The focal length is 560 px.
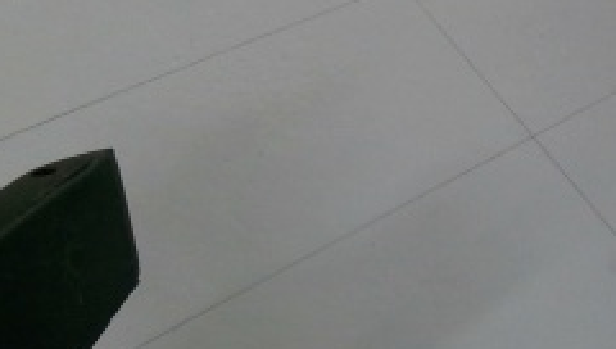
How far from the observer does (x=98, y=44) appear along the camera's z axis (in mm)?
232

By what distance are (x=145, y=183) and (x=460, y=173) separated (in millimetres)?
112

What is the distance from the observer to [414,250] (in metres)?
0.186

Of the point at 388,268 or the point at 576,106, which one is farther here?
the point at 576,106

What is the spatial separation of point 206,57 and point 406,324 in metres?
0.130

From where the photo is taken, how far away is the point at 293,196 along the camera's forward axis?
197 millimetres

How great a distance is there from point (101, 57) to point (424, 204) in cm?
13.7

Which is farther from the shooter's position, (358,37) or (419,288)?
(358,37)

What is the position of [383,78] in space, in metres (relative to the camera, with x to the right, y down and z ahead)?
(0.031, -0.038, 0.224)

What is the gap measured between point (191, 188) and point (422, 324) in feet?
0.301

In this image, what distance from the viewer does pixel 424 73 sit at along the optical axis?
225mm

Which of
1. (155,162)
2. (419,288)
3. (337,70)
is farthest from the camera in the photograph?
(337,70)

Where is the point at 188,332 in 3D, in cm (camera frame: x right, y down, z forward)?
(-3.7, 4.9, 17.4)

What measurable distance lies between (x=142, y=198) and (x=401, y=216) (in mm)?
89

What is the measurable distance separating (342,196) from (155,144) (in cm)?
7.0

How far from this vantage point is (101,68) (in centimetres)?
22.7

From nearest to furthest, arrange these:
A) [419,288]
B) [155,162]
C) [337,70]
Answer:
[419,288] → [155,162] → [337,70]

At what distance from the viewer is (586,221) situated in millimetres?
190

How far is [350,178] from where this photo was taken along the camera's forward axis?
20.1cm

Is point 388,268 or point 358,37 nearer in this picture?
point 388,268

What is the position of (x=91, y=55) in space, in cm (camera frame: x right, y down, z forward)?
(-8.3, -4.6, 23.0)

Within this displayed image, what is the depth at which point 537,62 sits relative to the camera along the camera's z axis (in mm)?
228

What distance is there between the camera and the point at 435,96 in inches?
8.65
